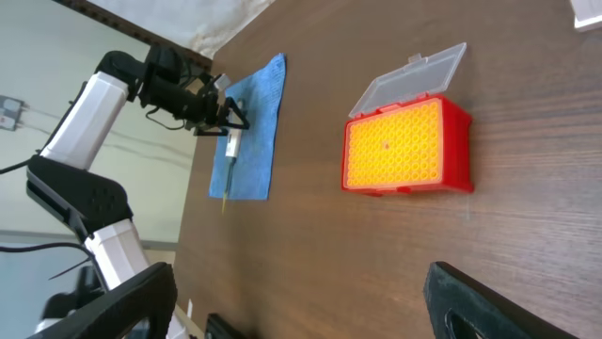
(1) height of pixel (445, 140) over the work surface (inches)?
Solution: 2.2
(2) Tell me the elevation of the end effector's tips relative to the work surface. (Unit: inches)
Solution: 9.6
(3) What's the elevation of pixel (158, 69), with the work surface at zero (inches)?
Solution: 8.4
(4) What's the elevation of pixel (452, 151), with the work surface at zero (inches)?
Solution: 1.6
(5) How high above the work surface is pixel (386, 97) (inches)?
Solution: 0.6
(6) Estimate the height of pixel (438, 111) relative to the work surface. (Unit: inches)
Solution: 2.2
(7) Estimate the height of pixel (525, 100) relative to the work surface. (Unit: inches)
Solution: 0.0
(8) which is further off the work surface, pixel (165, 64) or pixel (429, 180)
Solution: pixel (165, 64)
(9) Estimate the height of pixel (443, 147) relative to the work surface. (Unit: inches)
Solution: 2.3
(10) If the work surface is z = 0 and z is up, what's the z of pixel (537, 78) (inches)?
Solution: 0.0
